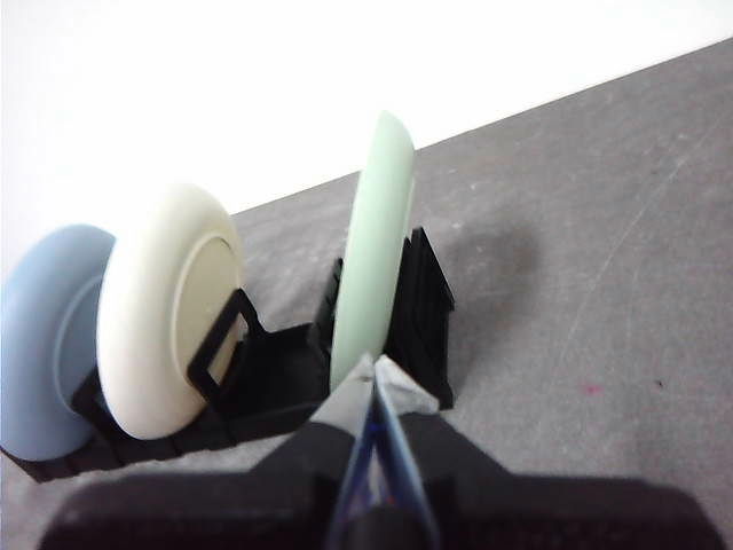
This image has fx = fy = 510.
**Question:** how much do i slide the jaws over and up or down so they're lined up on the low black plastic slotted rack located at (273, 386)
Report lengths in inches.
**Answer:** left 3.4, down 7.0

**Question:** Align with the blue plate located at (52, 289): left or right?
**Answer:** left

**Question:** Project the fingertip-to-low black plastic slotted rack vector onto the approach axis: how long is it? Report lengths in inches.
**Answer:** 10.3

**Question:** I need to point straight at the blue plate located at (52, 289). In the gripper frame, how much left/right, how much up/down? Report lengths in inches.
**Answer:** left 9.2, down 3.0

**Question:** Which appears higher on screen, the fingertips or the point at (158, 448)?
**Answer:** the fingertips

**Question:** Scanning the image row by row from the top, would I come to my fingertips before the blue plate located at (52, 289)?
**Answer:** no

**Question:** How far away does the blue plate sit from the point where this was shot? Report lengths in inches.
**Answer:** 14.9

